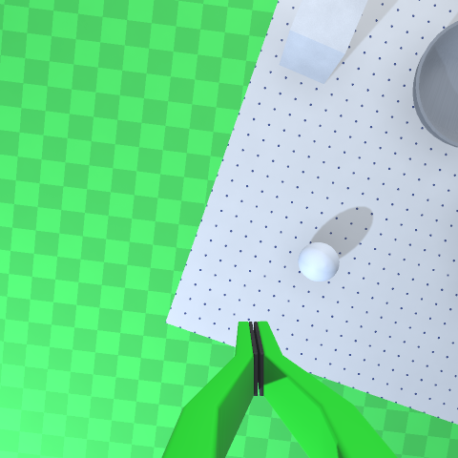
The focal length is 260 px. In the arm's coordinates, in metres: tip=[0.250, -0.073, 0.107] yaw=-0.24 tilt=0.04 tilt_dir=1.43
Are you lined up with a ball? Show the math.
Ball: at (319, 261)
Going straight down, the gripper lands at: (242, 270)
Error right in the picture ≈ 0.072 m
Error up in the picture ≈ 0.017 m
Picture right, in the arm's axes = (cos(yaw), sin(yaw)) = (cos(-0.24), sin(-0.24)) = (0.971, -0.238)
Picture up, in the arm's axes = (-sin(yaw), cos(yaw)) = (0.238, 0.971)
Move = error right × picture right + error up × picture up = 0.072 × (0.971, -0.238) + 0.017 × (0.238, 0.971) = (0.074, -0.001) m
Goal = tip + move = (0.250, -0.073) + (0.074, -0.001) = (0.324, -0.074) m
Length of the move = √(0.074² + (-0.001)²) = 0.074 m
Lined up (within 0.02 m)? 0.074 ≥ 0.02, so no
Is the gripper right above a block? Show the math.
Block: at (321, 36)
Going straight down, the gripper lands at: (242, 270)
Error right in the picture ≈ 0.068 m
Error up in the picture ≈ 0.213 m
Picture right, in the arm's axes = (cos(yaw), sin(yaw)) = (cos(-0.24), sin(-0.24)) = (0.971, -0.238)
Picture up, in the arm's axes = (-sin(yaw), cos(yaw)) = (0.238, 0.971)
Move = error right × picture right + error up × picture up = 0.068 × (0.971, -0.238) + 0.213 × (0.238, 0.971) = (0.117, 0.191) m
Goal = tip + move = (0.250, -0.073) + (0.117, 0.191) = (0.367, 0.118) m
Length of the move = √(0.117² + 0.191²) = 0.224 m
Lined up (within 0.02 m)? 0.224 ≥ 0.02, so no
